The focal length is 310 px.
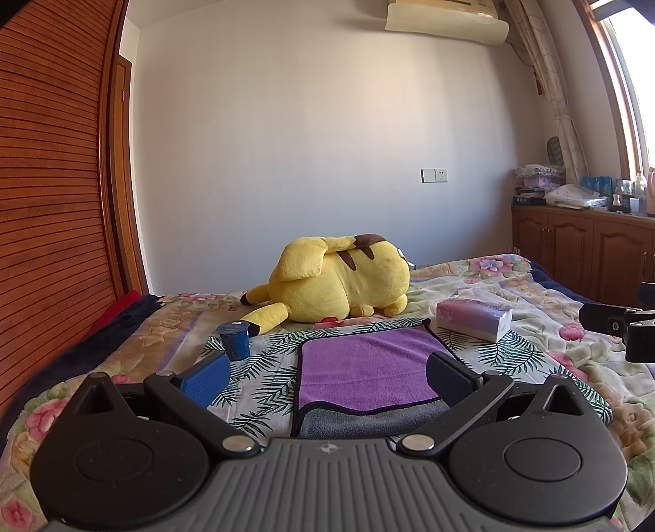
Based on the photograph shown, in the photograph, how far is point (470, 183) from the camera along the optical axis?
168.8 cm

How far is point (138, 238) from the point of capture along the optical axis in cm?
162.1

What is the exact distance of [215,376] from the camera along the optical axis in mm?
119

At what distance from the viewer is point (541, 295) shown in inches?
29.61

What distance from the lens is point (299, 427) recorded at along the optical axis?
1.095 ft

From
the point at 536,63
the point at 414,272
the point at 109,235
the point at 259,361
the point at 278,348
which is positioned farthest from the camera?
the point at 536,63

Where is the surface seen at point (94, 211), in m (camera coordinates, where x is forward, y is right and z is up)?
(0.679, -0.696, 0.213)

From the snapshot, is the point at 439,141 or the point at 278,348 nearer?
the point at 278,348

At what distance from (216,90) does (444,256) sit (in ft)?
5.72

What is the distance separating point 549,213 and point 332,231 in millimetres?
1279

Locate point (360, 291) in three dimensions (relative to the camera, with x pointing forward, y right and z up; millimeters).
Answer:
(776, 74, -21)

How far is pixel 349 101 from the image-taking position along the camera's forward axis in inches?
60.67

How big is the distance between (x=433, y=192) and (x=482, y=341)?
137.6 cm

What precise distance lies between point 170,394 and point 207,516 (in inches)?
1.97

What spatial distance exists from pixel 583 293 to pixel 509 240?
28.79 inches

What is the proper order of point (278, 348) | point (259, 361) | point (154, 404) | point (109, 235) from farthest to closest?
point (109, 235) → point (278, 348) → point (259, 361) → point (154, 404)

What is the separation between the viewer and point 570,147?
1.24m

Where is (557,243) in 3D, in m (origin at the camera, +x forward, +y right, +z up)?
(1.316, 1.238, 0.218)

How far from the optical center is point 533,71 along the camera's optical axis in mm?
1444

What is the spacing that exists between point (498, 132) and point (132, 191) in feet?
7.82

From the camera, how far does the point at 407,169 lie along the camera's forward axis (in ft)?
5.45

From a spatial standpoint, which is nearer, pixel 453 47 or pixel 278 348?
pixel 278 348

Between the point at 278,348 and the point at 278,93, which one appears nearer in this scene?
the point at 278,348
